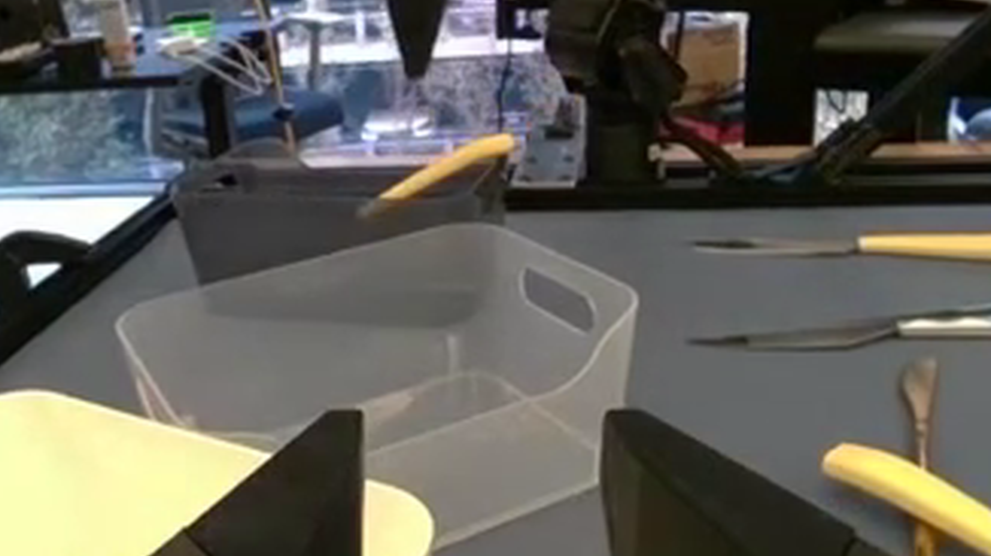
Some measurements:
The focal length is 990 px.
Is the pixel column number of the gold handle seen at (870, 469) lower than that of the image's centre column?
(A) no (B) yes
A
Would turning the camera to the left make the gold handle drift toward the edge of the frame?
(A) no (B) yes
B
